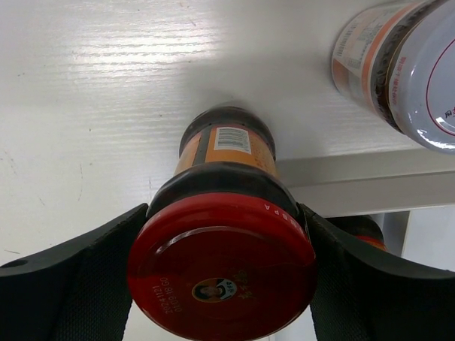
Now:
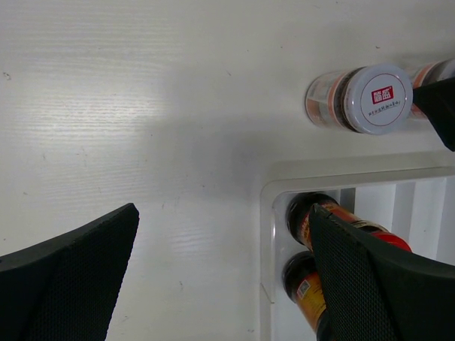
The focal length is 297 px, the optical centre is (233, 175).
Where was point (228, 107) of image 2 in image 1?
[197, 81]
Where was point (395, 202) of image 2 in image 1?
out of view
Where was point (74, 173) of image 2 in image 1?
[4, 181]
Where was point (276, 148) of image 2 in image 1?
[281, 140]
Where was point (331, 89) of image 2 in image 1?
[369, 48]
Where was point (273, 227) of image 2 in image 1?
hidden
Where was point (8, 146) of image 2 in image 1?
out of view
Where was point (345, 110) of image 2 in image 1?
[391, 103]
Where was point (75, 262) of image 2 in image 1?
on the gripper
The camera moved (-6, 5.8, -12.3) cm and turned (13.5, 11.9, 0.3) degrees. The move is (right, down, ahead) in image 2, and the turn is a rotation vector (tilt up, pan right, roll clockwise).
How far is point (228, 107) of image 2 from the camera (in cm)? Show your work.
Same point in image 1: (197, 81)
Lens distortion: small
Without the rotation = (197, 81) rotated by (-13.5, -11.9, -0.3) degrees = (134, 152)
Shift in x = 134 - 228 = -94 px
Pixels from centre = 134 - 233 = -99 px
Depth = (focal length · move right - pixels from centre · move ahead) / shift = (297 · (-6) - (-99) · (-12.3)) / (-94) = (-1782 - 1217.7) / (-94) = -2999.7 / (-94) = 31.9 cm
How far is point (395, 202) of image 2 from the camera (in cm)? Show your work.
Same point in image 1: out of view, so can't triangulate
Depth ≈ 38.8 cm
